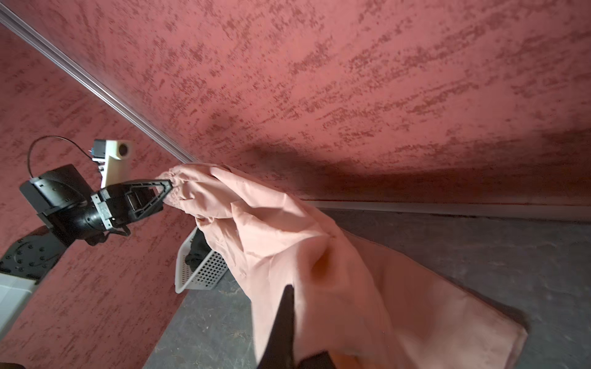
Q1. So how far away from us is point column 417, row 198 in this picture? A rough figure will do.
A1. 0.41 meters

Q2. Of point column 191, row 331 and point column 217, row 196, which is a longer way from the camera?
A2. point column 191, row 331

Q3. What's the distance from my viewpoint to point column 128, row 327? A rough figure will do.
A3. 0.73 meters

